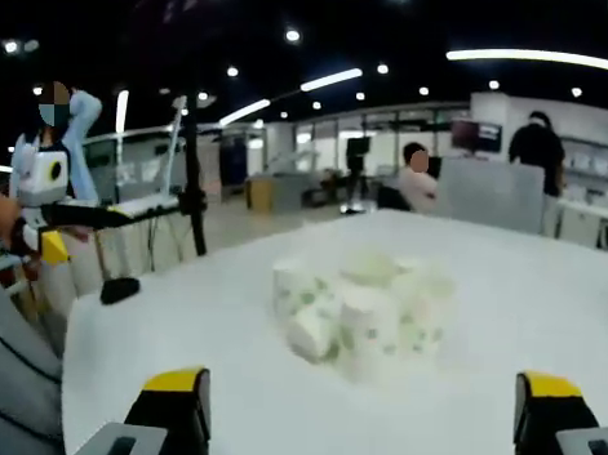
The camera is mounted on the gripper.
**Please report how much more distance separates the camera from the spot at (314, 112) than from the spot at (248, 319). Answer in m. Answer in JSON.**
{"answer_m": 5.444}

**Length of the straight line joining the spot at (248, 319) and the spot at (322, 57)? Answer in m. Answer in JSON.**
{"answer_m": 4.419}

**Find the distance between the spot at (402, 366) and the spot at (314, 112). Answer in m. Answer in JSON.**
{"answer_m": 6.209}

**how far away is the spot at (475, 379) from the camera in this shot
Answer in m. Answer in JSON.**
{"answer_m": 0.206}

**Distance of the spot at (266, 302) from the lens? Answer in m. Answer in JSON.**
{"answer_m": 0.424}

**How much distance separates the camera from the spot at (137, 173)? Answer in m. Answer in JSON.**
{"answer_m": 5.490}

